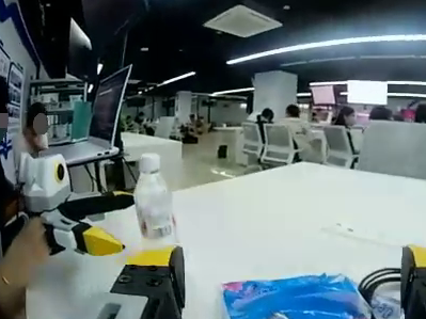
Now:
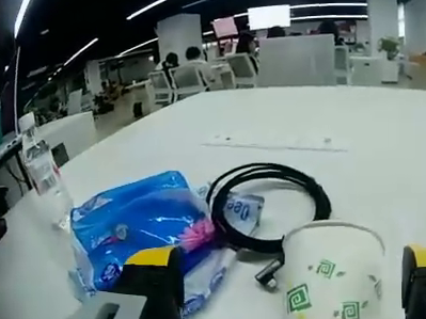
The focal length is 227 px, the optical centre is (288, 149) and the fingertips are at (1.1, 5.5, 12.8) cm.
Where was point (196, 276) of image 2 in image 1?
out of view
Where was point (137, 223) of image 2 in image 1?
[295, 315]
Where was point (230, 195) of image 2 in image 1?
[374, 296]
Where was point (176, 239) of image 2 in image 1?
out of view
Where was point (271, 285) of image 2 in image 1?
out of view
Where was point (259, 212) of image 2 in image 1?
[400, 314]
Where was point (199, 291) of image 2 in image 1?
out of view
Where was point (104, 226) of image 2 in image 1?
[260, 314]
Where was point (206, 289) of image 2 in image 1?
out of view
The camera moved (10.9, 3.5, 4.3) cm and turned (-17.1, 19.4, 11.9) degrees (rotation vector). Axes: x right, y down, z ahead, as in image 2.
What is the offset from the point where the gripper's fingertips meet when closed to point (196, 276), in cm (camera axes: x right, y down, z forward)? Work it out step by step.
Same point in image 1: out of view, so can't triangulate
Estimated depth: about 16.0 cm
Right of the camera: about -7.9 cm
Down from the camera: about 10.9 cm
From the fingertips = (right, down, depth) - fingertips = (-7.9, 10.9, 16.0) - (1.1, 5.5, 12.8) = (-9.0, 5.4, 3.2) cm
Is that point where the fingertips would close? no
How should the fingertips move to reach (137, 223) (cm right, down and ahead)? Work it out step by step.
Same point in image 1: (295, 315)
Lens distortion: too large to triangulate
Estimated depth: about 16.2 cm
Right of the camera: about -13.7 cm
Down from the camera: about 6.6 cm
From the fingertips = (right, down, depth) - fingertips = (-13.7, 6.6, 16.2) - (1.1, 5.5, 12.8) = (-14.8, 1.1, 3.4) cm
Is that point where the fingertips would close? no
